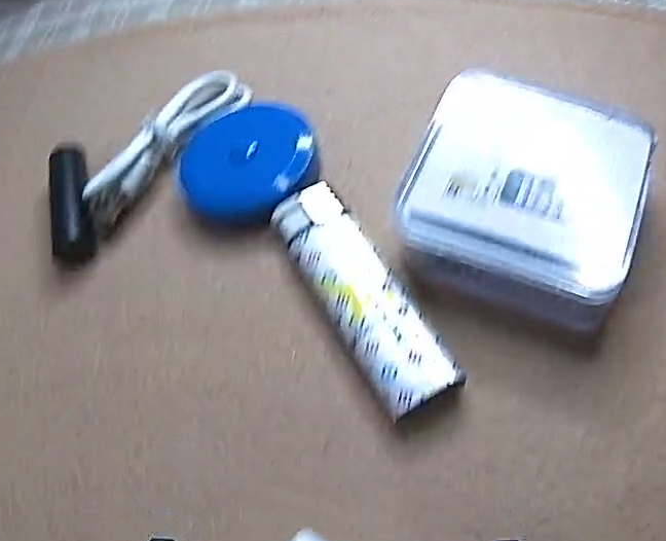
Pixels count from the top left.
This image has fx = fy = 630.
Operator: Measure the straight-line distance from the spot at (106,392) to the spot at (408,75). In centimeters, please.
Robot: 16.6 centimeters
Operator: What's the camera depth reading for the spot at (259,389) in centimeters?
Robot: 19.3 centimeters
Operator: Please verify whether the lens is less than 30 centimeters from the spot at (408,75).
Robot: yes
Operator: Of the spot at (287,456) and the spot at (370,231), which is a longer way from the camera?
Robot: the spot at (370,231)
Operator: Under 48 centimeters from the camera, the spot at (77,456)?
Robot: yes
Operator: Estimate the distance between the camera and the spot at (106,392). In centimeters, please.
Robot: 20.2 centimeters
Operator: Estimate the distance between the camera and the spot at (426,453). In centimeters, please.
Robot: 17.4 centimeters
